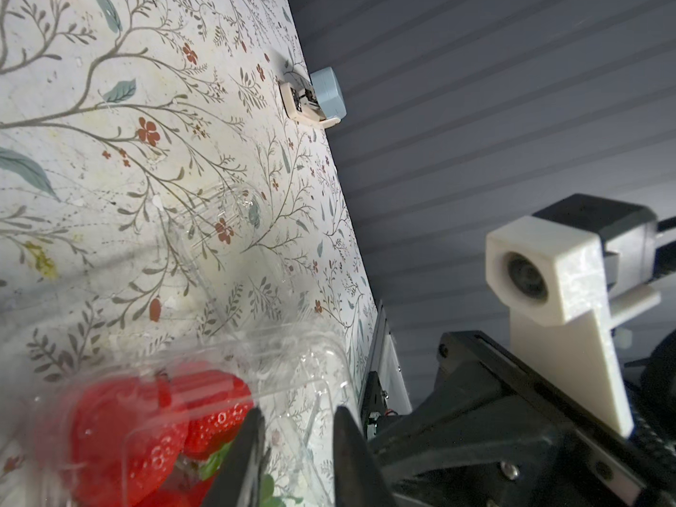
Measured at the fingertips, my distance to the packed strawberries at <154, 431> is 5 cm.
